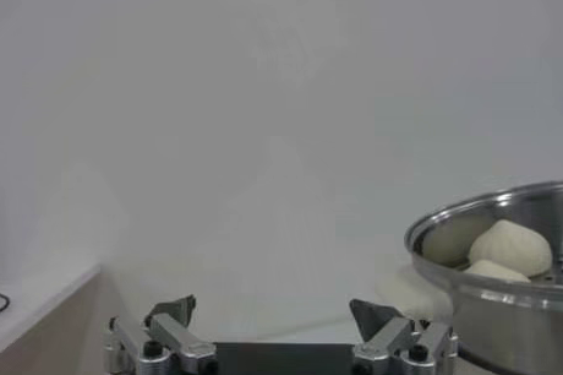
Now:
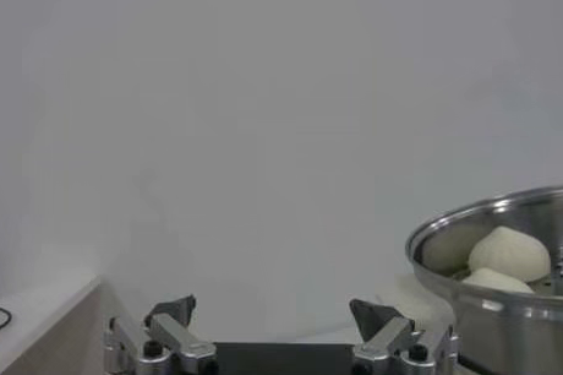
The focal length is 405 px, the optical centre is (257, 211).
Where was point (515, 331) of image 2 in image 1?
[514, 321]
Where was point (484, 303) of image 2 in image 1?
[483, 293]
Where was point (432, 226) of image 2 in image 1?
[433, 218]
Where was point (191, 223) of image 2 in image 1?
[191, 213]
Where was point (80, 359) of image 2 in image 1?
[78, 347]
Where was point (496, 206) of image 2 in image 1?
[498, 200]
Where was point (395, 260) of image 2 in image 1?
[394, 251]
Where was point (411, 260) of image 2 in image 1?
[410, 251]
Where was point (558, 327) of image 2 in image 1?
[558, 317]
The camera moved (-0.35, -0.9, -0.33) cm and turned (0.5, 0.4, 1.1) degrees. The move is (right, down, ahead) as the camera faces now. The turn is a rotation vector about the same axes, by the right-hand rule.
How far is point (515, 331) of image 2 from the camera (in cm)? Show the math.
In image 1: (514, 321)
Lens distortion: small
Corrected for the turn = (514, 321) rotated by (-0.5, -0.4, -1.1) degrees = (513, 319)
Shift in y = 319 − 331 = -12 px
Pixels from centre = 319 − 211 = 108 px
Depth = (focal length × move down − pixels from centre × move ahead) / shift = (405 × (-0.9) − 108 × (-0.33)) / (-12) = (-364.5 − (-35.64)) / (-12) = -328.86 / (-12) = 27.4 cm
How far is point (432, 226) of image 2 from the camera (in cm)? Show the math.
In image 1: (433, 218)
Lens distortion: small
Corrected for the turn = (433, 218) rotated by (-0.5, -0.4, -1.1) degrees = (430, 218)
Shift in y = 218 − 226 = -8 px, too small to triangulate
Depth by eye ≈ 45.4 cm
